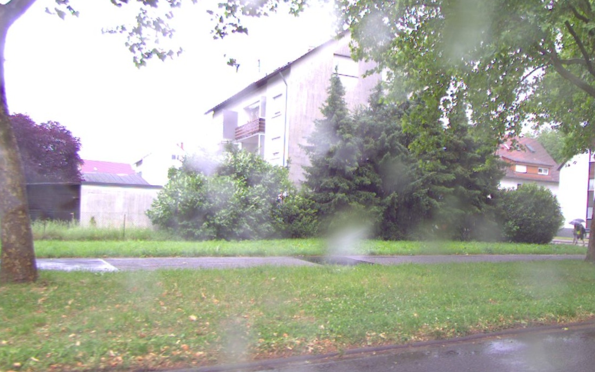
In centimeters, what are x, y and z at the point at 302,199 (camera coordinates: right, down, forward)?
(31, 72, 2946)

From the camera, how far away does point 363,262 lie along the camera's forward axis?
12499mm

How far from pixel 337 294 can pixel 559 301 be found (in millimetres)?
3716

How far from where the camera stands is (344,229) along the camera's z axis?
2928 centimetres

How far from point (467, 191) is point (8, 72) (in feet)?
94.1

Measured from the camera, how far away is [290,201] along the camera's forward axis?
2760 cm

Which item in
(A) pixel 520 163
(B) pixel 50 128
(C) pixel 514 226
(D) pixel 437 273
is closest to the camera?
(D) pixel 437 273

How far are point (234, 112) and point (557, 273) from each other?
34466 millimetres

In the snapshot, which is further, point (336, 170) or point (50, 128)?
point (50, 128)

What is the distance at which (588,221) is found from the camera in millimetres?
15596

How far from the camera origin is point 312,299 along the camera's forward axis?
7.88 m

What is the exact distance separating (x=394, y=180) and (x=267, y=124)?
428 inches

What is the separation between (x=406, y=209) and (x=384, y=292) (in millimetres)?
22947

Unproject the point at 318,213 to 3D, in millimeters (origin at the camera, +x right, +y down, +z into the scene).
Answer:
(1204, 1484, 29768)

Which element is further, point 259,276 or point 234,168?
point 234,168

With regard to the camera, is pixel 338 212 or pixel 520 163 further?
pixel 520 163

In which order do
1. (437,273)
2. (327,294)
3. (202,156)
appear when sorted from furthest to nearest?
1. (202,156)
2. (437,273)
3. (327,294)

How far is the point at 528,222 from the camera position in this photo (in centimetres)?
3379

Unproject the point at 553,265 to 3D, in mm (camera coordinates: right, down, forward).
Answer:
(6944, 2056, 13947)

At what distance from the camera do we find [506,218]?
33645mm

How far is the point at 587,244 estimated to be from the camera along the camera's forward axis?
15468 millimetres

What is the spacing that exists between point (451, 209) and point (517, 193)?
5.71m

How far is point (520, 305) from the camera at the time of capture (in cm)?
814
